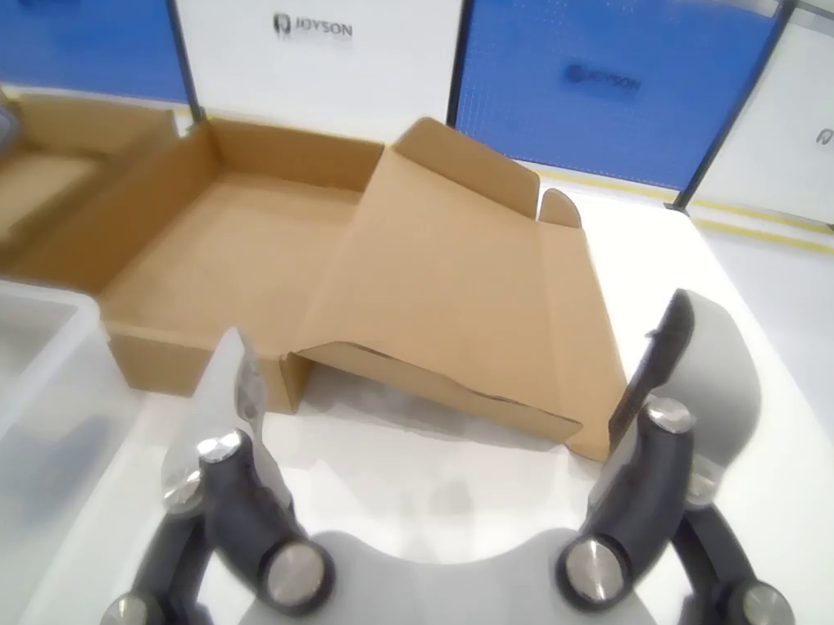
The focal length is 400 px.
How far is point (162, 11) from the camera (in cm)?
195.4
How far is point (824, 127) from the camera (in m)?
2.18
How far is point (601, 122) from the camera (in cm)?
222.0
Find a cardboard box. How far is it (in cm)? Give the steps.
Location: (416, 267)
Edges: (68, 220), (603, 303)
Apparent size = sqrt((603 - 68)**2 + (303 - 220)**2) = 541 px
True size ~ 48.9 cm
Distance from the camera = focal length * true size / apparent size = 400 * 48.9 / 541 = 36.2 cm
